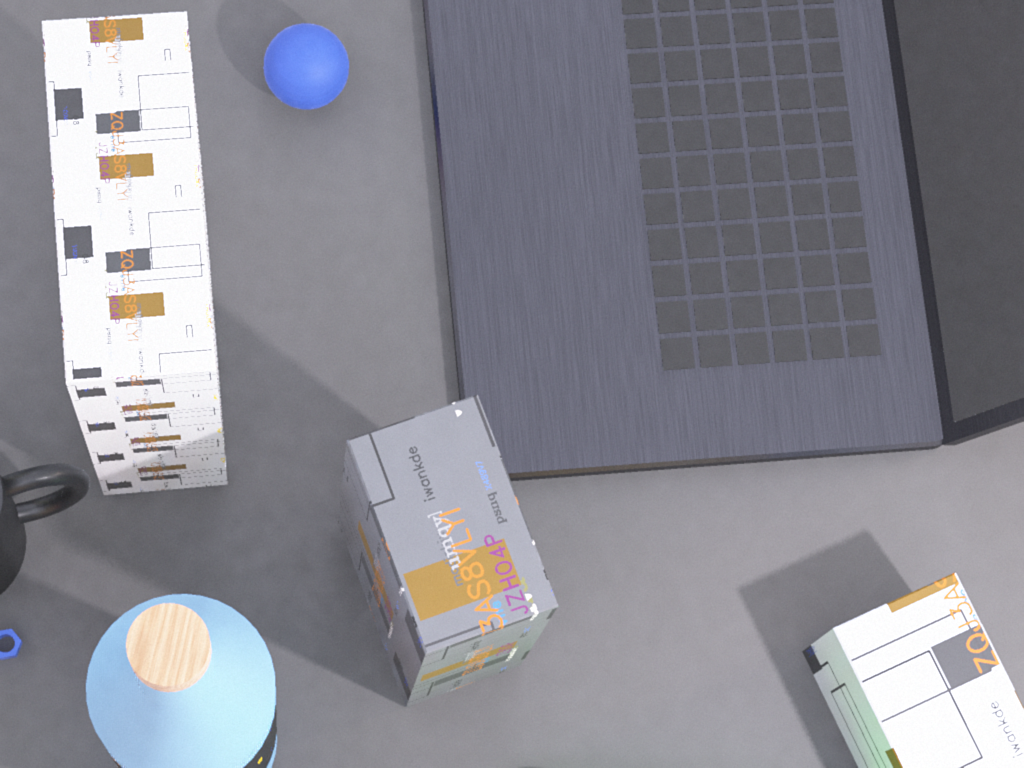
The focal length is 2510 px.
(1) I want to know how far the bottle seen at (183, 687) is from the ball seen at (306, 66). (in cm) Answer in JSON.
Solution: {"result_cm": 42.3}
(2) Checking: how far is pixel (153, 425) from the mug seen at (33, 508) (cm)? Answer in JSON.
Solution: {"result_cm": 12.2}
(3) Tell me: the box seen at (442, 550) or the ball seen at (306, 66), which is nearer the camera? Answer in JSON.
Solution: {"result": "box"}
(4) Between pixel (764, 493) and the box seen at (442, 550), how far is it (cm)? Answer in JSON.
Solution: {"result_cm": 25.5}
(5) I'd like the distance from the camera to pixel (865, 251). (in cm) Answer in JSON.
Solution: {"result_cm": 127.2}
